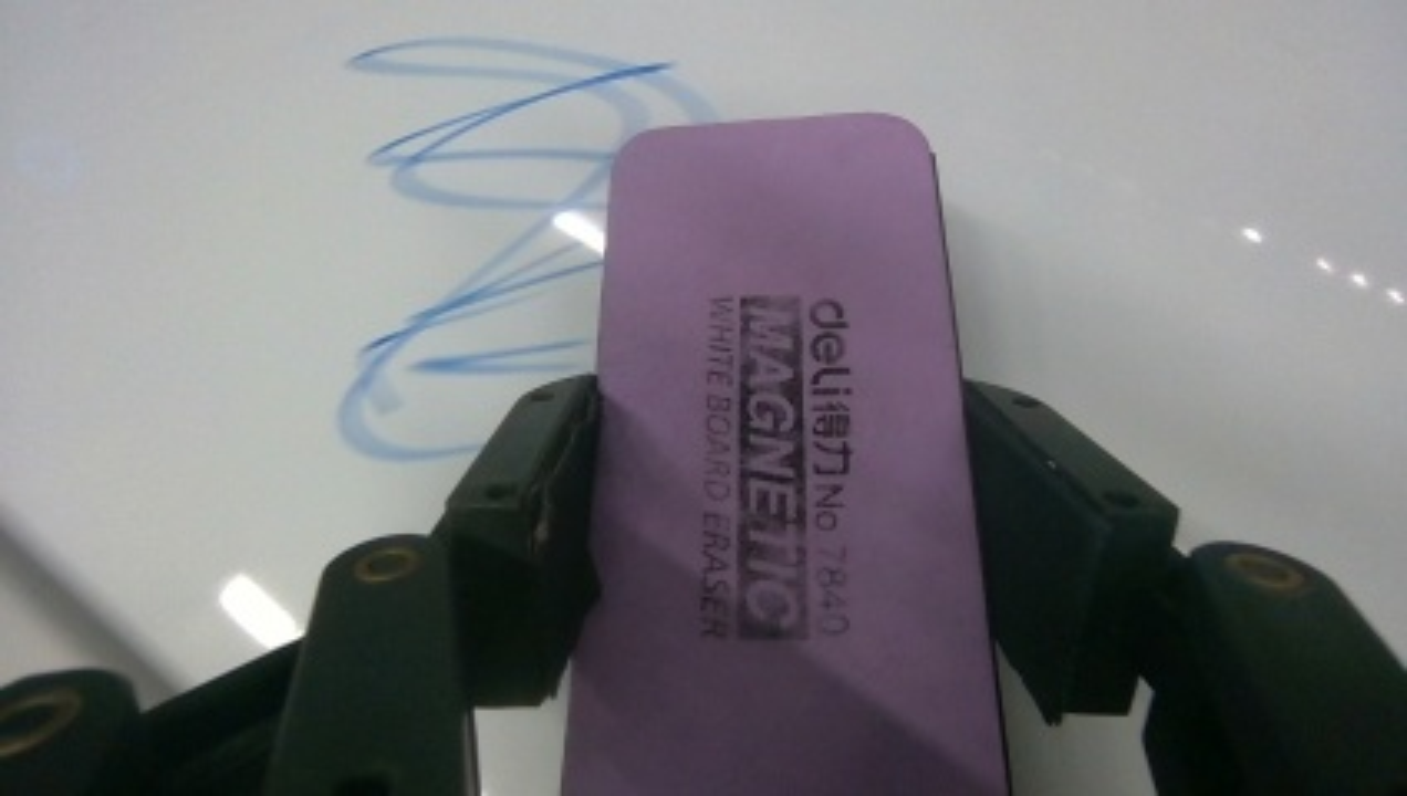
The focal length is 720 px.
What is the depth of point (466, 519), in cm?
6.8
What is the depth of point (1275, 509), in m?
0.114
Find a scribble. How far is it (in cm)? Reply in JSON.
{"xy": [462, 349], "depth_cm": 13.8}
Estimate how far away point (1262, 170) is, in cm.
13.5
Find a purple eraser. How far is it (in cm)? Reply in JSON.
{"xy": [784, 664], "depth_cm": 7.9}
